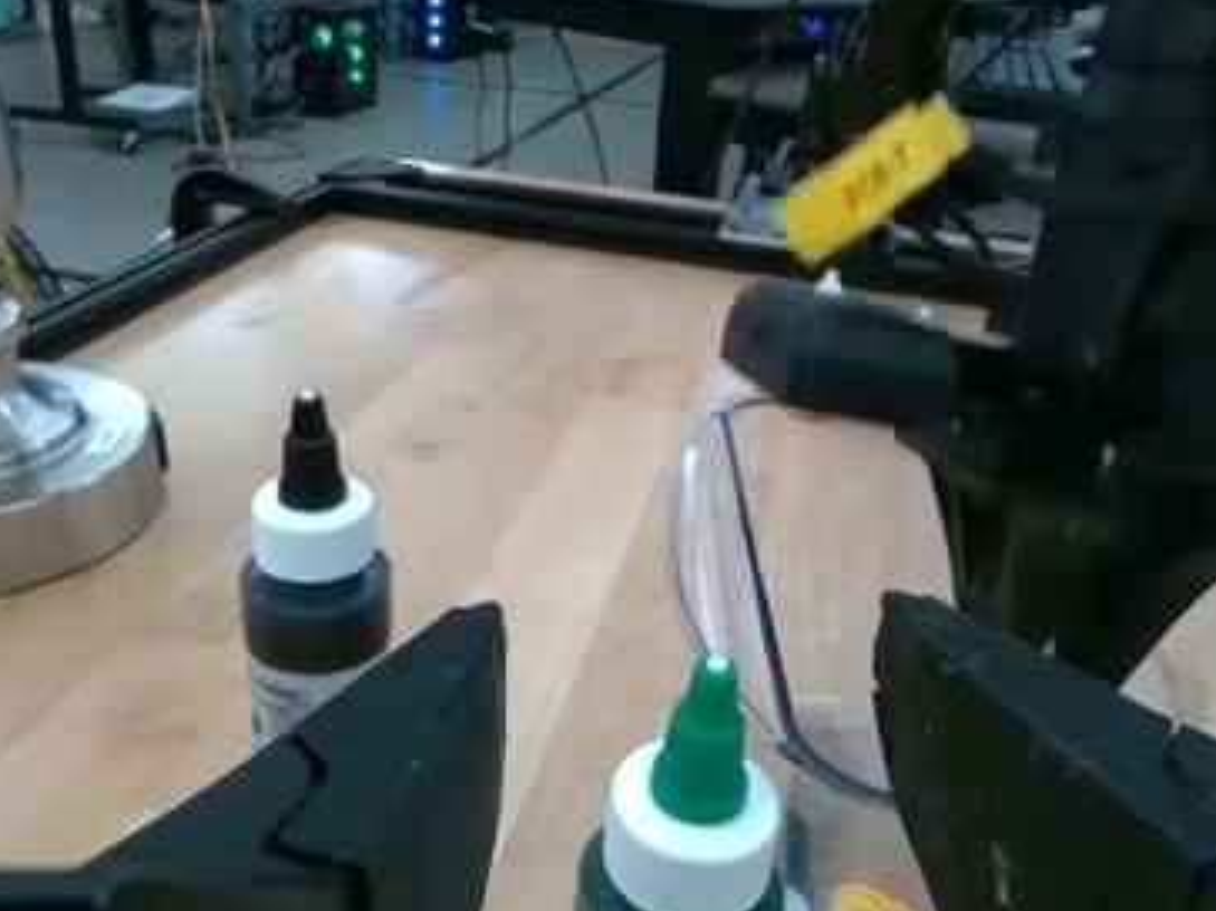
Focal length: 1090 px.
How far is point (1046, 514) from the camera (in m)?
0.230
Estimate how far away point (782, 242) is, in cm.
72.4
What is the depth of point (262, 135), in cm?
371.8
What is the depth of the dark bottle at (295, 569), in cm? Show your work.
True size ≈ 3.3 cm
Edges: (242, 569), (390, 569)
Apparent size = 390 − 242 = 148 px
Distance = focal length × true size / apparent size = 1090 × 3.3 / 148 = 24.3 cm
